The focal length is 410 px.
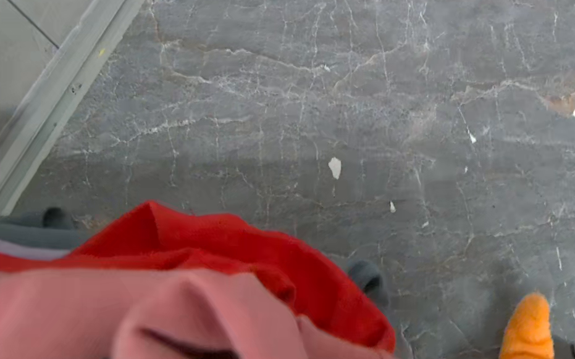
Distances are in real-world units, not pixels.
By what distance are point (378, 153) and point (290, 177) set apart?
4.6cm

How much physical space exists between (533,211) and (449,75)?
0.269 feet

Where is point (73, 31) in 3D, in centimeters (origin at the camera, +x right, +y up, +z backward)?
(-14.4, 9.8, -31.5)

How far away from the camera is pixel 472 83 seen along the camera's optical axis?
0.211m

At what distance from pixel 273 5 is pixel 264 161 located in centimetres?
10.4

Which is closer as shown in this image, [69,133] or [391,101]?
[391,101]

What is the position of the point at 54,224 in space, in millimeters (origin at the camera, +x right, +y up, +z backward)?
(-105, -17, -226)

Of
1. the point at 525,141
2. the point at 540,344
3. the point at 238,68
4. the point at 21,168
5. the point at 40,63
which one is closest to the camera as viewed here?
the point at 540,344

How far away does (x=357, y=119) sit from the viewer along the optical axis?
0.219 meters

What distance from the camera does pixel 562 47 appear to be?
0.206 meters

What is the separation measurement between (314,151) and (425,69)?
0.078 meters

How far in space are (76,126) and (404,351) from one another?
0.205 metres

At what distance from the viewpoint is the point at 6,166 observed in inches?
11.44

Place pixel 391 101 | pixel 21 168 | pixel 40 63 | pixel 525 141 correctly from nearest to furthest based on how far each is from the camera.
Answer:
pixel 525 141 → pixel 391 101 → pixel 21 168 → pixel 40 63

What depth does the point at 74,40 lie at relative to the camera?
31.2cm

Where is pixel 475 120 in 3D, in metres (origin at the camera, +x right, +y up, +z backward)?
(0.100, 0.029, -0.203)

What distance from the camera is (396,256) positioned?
0.190 metres

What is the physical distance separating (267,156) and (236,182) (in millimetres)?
19

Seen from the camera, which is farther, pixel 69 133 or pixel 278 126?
pixel 69 133

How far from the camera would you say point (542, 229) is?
177mm

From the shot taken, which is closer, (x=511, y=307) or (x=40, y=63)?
(x=511, y=307)

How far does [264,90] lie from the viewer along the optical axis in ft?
0.784

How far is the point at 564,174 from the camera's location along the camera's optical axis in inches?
7.18
